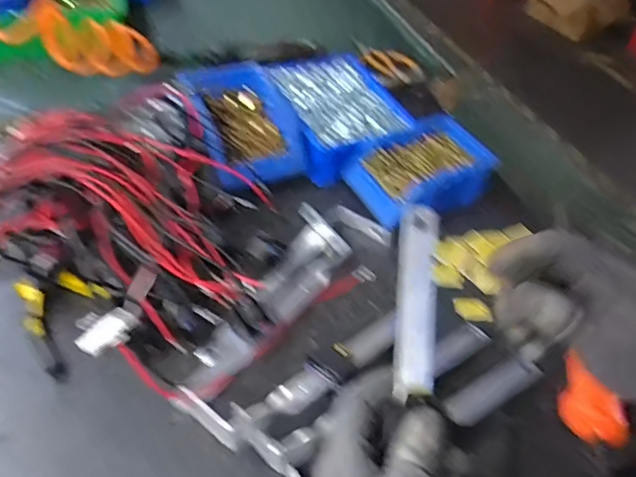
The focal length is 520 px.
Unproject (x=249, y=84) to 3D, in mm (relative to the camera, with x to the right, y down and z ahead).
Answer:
(-95, -212, 722)

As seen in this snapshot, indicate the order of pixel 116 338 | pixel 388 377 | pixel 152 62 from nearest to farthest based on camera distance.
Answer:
pixel 116 338 < pixel 388 377 < pixel 152 62

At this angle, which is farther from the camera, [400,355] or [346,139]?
[346,139]

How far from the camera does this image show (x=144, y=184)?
21.73 inches

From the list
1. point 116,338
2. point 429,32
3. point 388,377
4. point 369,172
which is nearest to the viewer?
point 116,338

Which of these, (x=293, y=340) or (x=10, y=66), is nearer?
(x=293, y=340)

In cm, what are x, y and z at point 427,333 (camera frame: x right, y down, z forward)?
(7.2, 6.2, 34.3)

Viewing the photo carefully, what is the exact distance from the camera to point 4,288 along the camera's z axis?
53.5cm

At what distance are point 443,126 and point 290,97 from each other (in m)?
0.207

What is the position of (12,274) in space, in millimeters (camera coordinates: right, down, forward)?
(-318, 38, 545)

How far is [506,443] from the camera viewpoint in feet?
1.399

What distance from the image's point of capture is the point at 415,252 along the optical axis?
1.129ft

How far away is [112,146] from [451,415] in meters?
0.442

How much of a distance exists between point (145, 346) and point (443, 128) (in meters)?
0.443

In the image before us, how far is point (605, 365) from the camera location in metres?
0.306

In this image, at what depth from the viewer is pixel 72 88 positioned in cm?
85.9

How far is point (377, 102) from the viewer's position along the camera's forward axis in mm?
726

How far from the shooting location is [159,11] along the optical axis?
1020 millimetres

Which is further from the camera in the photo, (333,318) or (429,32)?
(429,32)

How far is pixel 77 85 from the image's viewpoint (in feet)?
2.801

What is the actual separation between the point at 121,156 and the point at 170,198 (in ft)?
0.218

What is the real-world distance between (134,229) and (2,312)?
154mm

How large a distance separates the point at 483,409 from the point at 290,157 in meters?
0.373
